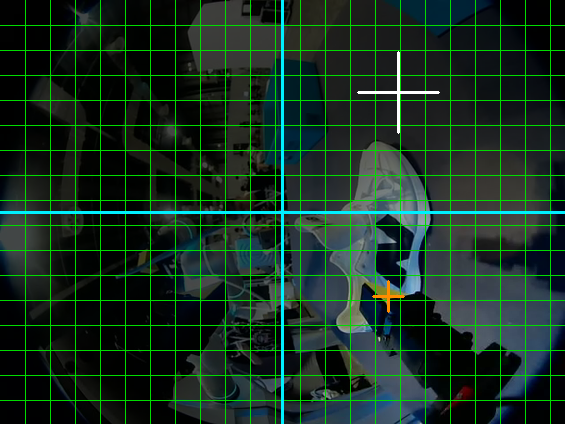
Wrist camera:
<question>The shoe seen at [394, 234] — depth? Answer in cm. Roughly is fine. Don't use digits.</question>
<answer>Twenty-two centimetres.</answer>
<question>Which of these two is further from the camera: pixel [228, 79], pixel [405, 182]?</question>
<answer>Pixel [228, 79].</answer>
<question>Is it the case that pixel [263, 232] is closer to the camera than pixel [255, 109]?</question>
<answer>Yes.</answer>
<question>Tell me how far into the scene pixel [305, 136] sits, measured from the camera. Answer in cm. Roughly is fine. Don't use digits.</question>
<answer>Fifty-one centimetres.</answer>
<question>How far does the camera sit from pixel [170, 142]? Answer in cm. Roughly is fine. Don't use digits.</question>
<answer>Five hundred ninety-nine centimetres.</answer>
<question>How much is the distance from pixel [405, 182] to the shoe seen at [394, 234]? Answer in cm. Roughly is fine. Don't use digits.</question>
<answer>Seven centimetres.</answer>
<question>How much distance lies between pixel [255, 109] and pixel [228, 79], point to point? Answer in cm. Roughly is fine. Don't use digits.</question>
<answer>One hundred eighty-eight centimetres.</answer>
